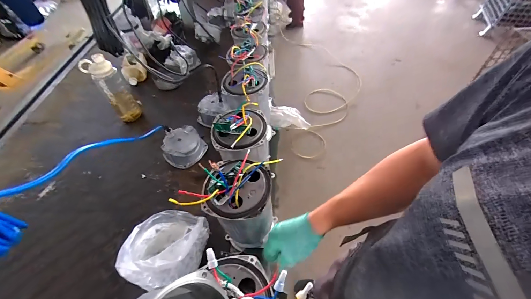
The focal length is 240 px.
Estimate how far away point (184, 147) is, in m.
0.763
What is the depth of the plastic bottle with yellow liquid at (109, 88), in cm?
88.7
